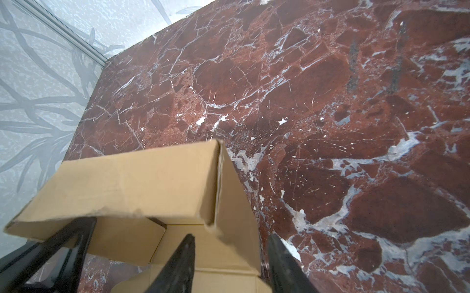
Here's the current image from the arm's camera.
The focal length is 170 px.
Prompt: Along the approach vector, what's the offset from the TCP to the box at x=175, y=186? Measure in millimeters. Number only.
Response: 13

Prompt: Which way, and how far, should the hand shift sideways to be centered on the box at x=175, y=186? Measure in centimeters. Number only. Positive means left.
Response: +2.9

